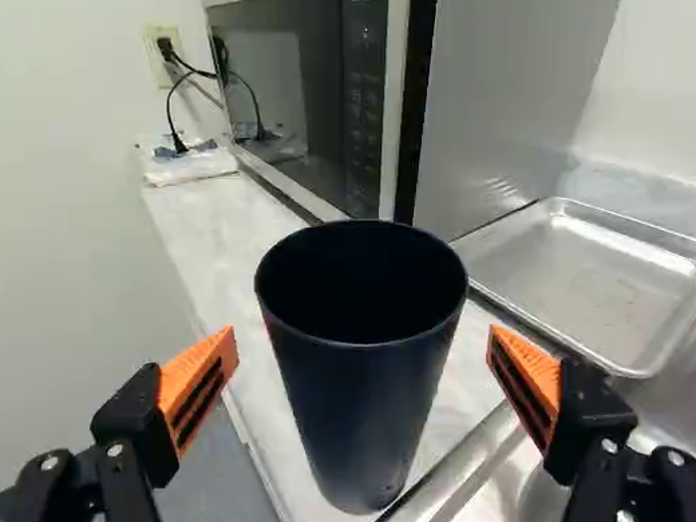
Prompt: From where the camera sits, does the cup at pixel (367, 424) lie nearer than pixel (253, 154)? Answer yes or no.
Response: yes

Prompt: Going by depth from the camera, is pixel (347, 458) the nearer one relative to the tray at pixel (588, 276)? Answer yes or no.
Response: yes

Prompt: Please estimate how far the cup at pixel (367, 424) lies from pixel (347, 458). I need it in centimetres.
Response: 3 centimeters or so.

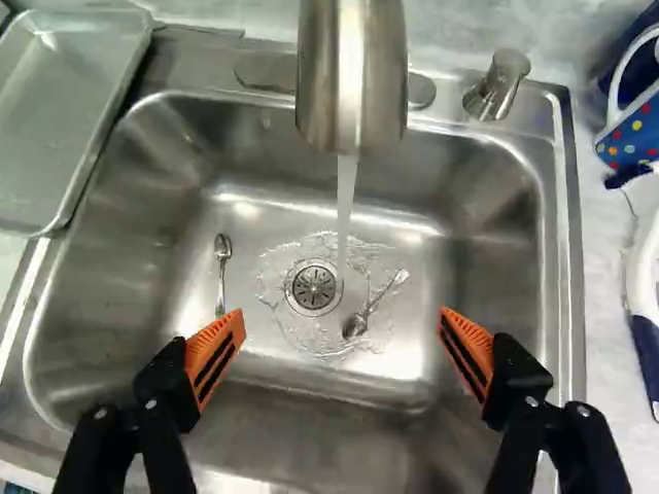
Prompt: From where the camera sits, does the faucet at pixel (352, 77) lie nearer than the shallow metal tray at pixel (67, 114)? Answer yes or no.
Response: yes

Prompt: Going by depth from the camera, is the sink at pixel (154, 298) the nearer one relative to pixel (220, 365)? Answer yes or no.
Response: no

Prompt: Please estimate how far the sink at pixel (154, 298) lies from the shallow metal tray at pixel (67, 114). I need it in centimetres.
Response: 29 centimeters or so.

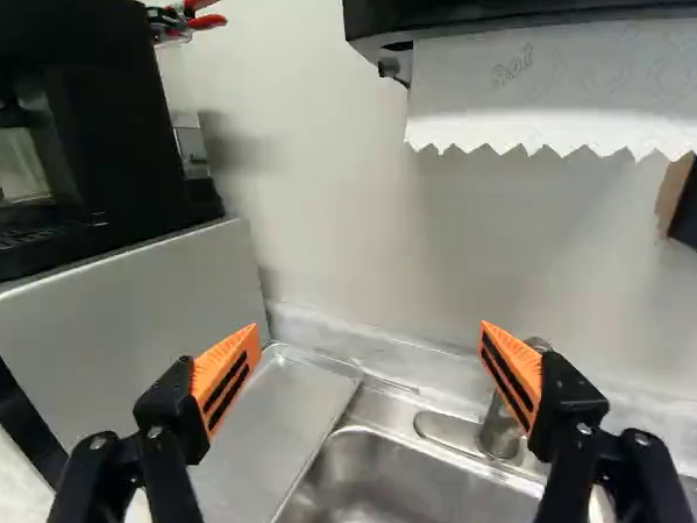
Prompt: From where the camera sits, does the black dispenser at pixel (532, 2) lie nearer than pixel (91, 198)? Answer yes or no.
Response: yes

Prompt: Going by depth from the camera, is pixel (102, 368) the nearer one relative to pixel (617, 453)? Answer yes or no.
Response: no

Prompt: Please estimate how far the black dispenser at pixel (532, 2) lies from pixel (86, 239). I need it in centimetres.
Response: 48 centimeters or so.

